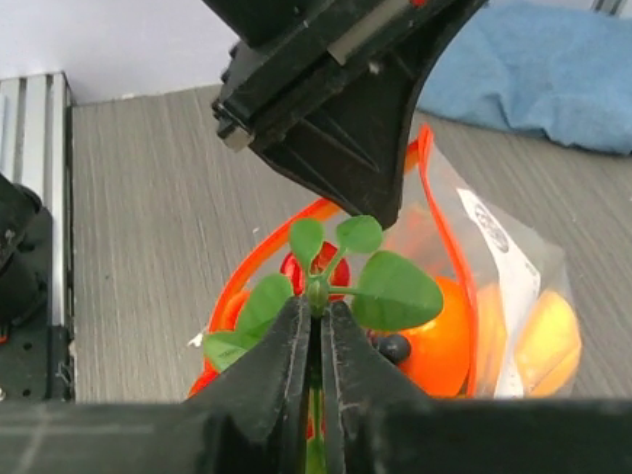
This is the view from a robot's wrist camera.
How far off is the surface at (233, 378) from the surface at (3, 300)? Use m. Round it. Tell me briefly.
Answer:
Straight line: 0.42 meters.
What's nearer the camera in this picture, the surface at (138, 383) or the surface at (548, 163)? Answer in a sentence.
Answer:
The surface at (138, 383) is the nearer one.
Camera-to-surface at (592, 109) range? Use m. Round it. Answer in a sentence.
Answer:
Its depth is about 0.59 meters.
which one is more distant the surface at (211, 275) or the surface at (419, 288)
Answer in a sentence.
Answer:
I'd go with the surface at (211, 275).
Tell me if the surface at (233, 378) is nearer to the camera than 0.06 meters. (yes/no)
Answer:
No.
Looking at this photo, what's the depth of the surface at (3, 300)? Use m. Round it. Answer in a sentence.
Answer:
The depth is 0.44 meters.
